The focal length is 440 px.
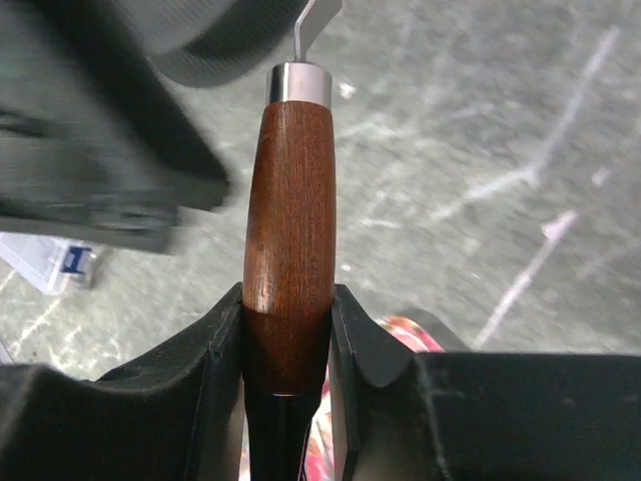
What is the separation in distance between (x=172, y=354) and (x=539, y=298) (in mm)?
237

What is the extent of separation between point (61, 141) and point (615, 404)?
0.337 ft

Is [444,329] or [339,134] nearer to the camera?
[444,329]

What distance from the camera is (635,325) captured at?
23.8cm

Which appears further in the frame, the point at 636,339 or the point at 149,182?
the point at 636,339

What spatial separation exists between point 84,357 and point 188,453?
1.421 feet

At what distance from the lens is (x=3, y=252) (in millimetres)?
439

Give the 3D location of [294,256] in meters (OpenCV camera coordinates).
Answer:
(-0.007, 0.004, 0.114)

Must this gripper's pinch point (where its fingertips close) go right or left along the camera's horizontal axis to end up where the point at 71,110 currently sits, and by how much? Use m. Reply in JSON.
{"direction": "left", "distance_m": 0.043}

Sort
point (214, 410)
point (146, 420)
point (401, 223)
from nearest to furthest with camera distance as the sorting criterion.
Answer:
point (146, 420) < point (214, 410) < point (401, 223)

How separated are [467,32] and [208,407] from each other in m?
0.303

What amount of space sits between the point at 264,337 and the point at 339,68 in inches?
10.97

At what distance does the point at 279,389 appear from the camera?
0.109 metres

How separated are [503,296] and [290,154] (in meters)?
0.200

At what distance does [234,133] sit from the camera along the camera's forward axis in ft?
1.238

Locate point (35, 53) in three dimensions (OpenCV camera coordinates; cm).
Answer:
(-5.7, -3.8, 8.5)

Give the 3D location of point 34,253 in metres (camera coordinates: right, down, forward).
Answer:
(-0.280, 0.012, 0.415)

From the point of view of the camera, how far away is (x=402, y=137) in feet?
1.015

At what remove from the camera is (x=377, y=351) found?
0.281ft

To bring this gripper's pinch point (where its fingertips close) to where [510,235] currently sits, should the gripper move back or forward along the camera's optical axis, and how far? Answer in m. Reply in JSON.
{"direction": "forward", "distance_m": 0.122}

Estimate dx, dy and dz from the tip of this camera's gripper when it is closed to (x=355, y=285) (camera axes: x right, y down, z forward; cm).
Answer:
(3.4, 1.4, 16.3)

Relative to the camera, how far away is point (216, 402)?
8.5 cm

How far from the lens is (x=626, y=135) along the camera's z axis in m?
0.250

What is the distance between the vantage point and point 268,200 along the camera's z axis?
0.386 feet

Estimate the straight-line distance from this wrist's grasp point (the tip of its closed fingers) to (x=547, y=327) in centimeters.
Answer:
18.1

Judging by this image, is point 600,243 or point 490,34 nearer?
point 600,243

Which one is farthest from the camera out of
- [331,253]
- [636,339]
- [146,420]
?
[636,339]
